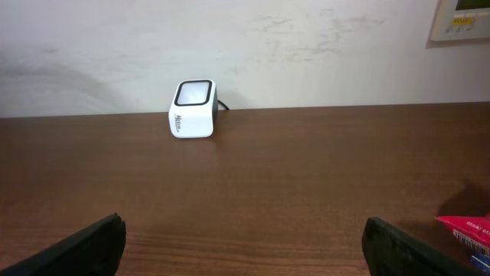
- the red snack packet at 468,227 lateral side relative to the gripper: right
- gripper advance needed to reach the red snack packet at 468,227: 10 cm
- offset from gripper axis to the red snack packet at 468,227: right by 21 cm, then down by 10 cm
